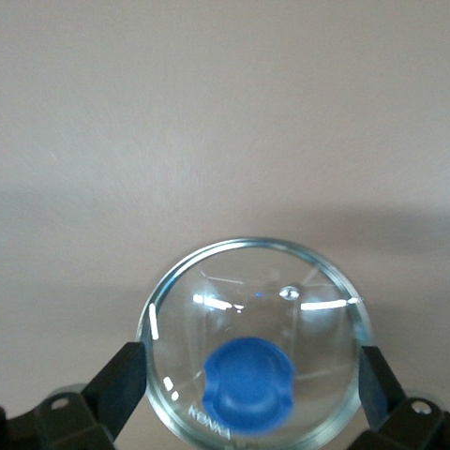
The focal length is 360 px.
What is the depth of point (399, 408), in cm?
10.5
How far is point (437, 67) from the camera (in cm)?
25.3
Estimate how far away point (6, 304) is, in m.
0.27
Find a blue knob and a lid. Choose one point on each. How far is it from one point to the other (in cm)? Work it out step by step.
Blue knob: pixel (250, 384), depth ~ 21.3 cm
Lid: pixel (254, 280), depth ~ 26.3 cm
Difference in the image plane ~ 5.4 cm
Depth difference = 26.3 - 21.3 = 5.0 cm
Distance = sqrt(difference in the image plane**2 + depth difference**2) = sqrt(5.4**2 + 5.0**2) = 7.4 cm
